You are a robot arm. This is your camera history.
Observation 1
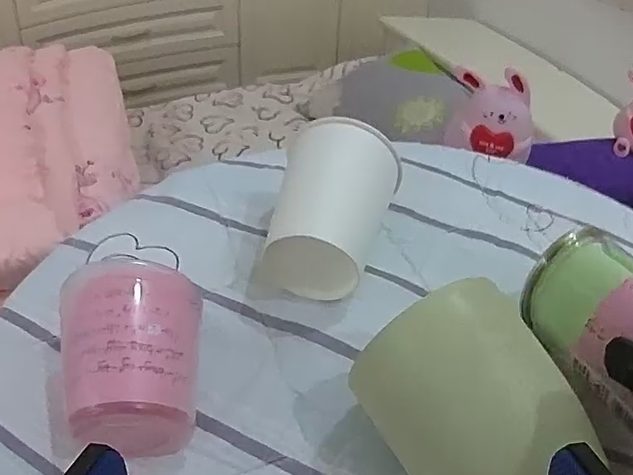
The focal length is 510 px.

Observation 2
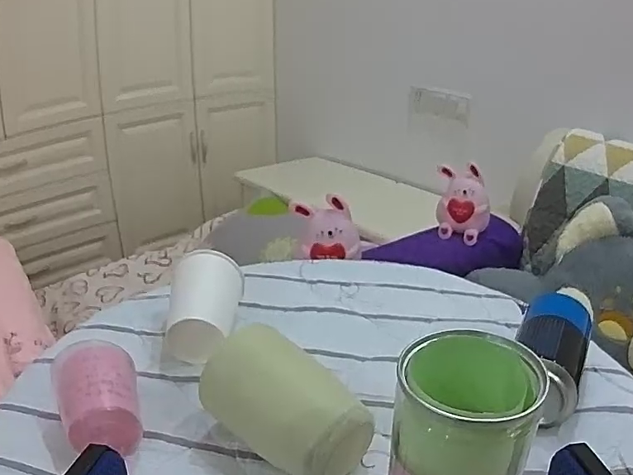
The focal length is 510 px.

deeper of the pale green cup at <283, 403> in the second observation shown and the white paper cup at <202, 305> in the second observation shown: The white paper cup.
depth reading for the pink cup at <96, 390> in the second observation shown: 31.4 centimeters.
